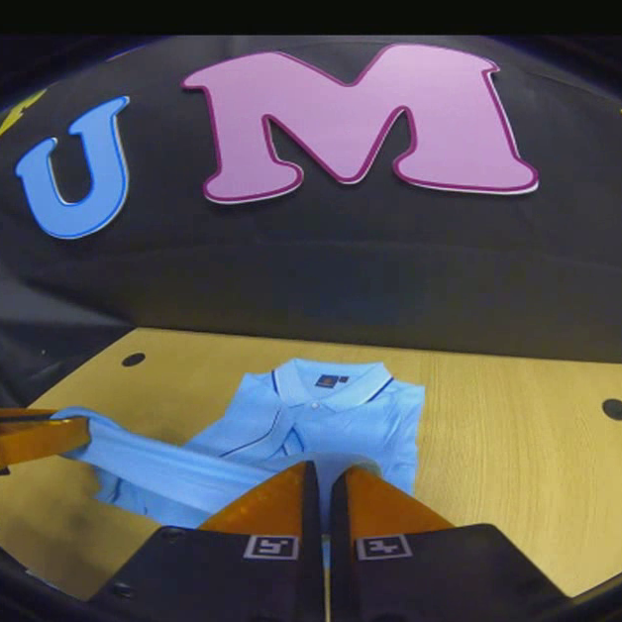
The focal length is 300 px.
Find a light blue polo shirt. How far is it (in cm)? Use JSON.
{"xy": [326, 413], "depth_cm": 41.7}
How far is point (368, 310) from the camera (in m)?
0.464
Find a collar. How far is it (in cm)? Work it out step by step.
Location: (295, 375)
Edge pixels: (273, 382), (384, 388)
Apparent size = sqrt((384 - 273)^2 + (388 - 382)^2) = 111 px
True size ≈ 17.4 cm
Distance = focal length * true size / apparent size = 300 * 17.4 / 111 = 47.0 cm
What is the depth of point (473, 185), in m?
0.238
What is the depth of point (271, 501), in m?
0.101
